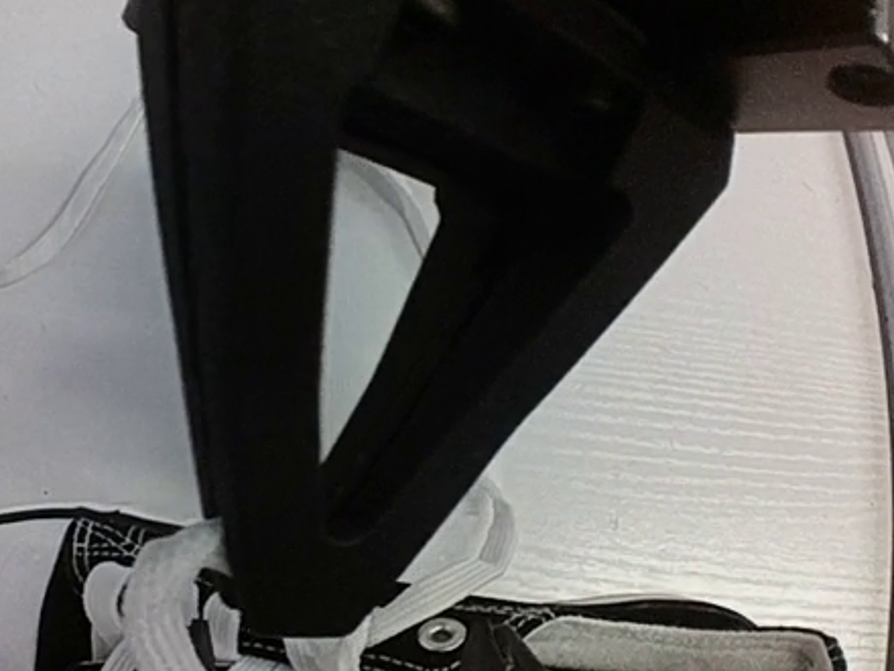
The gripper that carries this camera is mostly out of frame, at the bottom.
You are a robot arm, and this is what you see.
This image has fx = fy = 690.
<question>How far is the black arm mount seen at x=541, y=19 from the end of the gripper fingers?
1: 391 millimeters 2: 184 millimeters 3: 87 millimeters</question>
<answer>3: 87 millimeters</answer>
